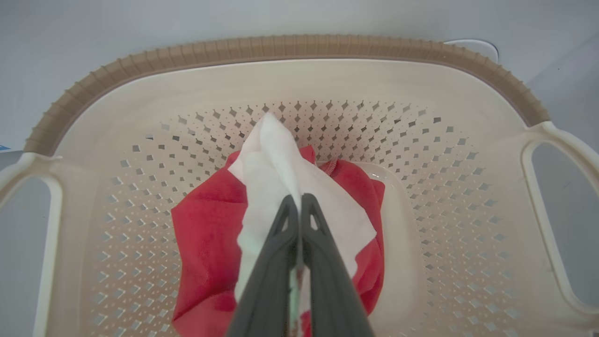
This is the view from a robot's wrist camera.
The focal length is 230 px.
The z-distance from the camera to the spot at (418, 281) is 300 mm.
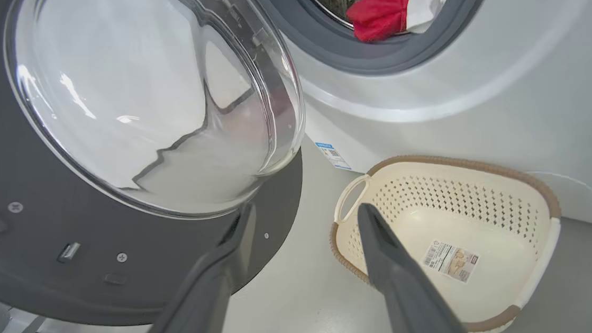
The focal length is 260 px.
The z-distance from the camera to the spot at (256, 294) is 677 mm.
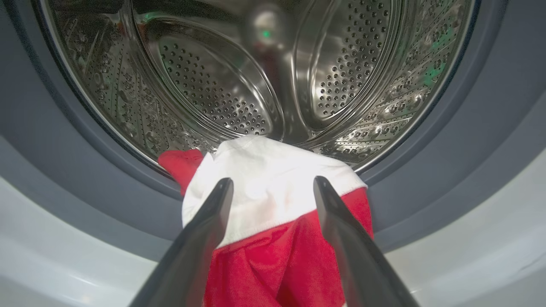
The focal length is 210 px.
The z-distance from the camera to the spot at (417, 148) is 148 mm.
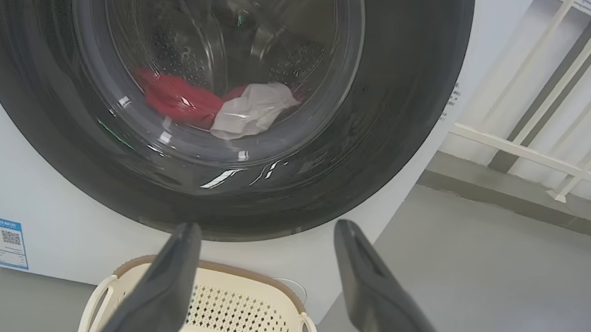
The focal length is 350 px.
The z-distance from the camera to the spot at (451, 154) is 1602 mm.
